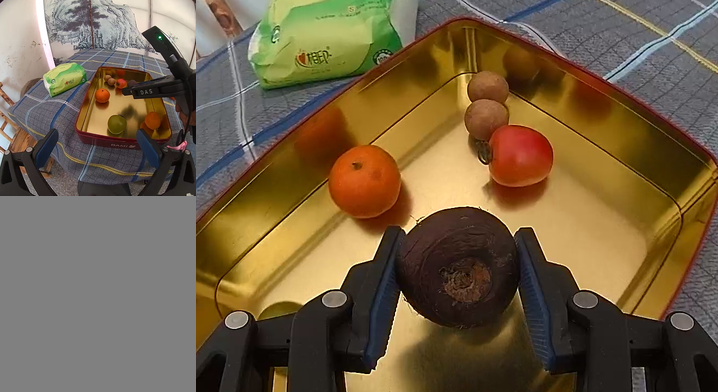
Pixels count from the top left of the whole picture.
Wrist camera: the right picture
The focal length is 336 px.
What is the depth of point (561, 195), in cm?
17.4
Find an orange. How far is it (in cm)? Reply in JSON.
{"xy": [364, 181], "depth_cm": 15.8}
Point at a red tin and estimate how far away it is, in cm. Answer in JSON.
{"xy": [696, 209], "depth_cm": 13.1}
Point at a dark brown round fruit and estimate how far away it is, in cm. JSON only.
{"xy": [459, 269], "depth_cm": 9.9}
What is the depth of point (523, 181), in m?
0.164
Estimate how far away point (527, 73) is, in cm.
19.0
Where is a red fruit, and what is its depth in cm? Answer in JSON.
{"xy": [521, 155], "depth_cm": 16.0}
